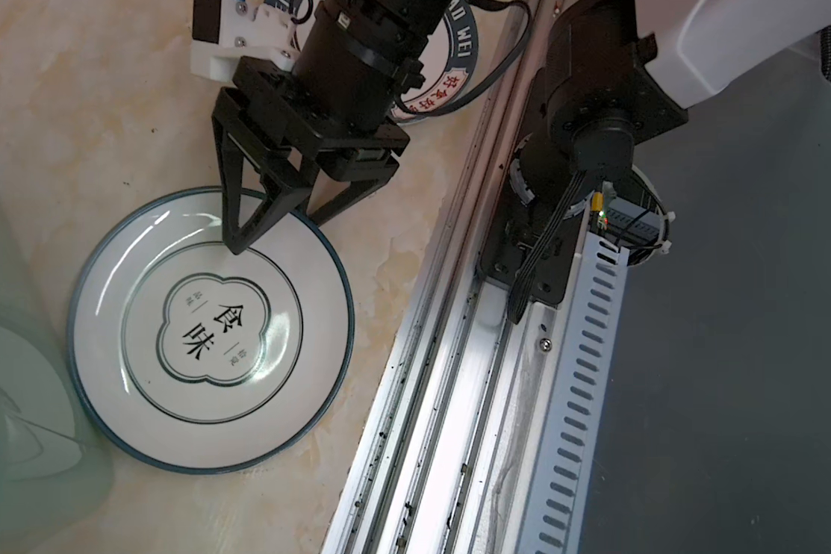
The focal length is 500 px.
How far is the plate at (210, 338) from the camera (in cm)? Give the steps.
Real size ≈ 18.4 cm
Edge pixels: (75, 289), (342, 377)
Apparent size = √((342 − 75)² + (377 − 289)²) = 281 px
Depth = focal length × real size / apparent size = 500 × 18.4 / 281 = 32.7 cm
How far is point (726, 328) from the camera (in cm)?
40.3
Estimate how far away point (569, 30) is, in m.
0.298
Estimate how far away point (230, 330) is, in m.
0.342
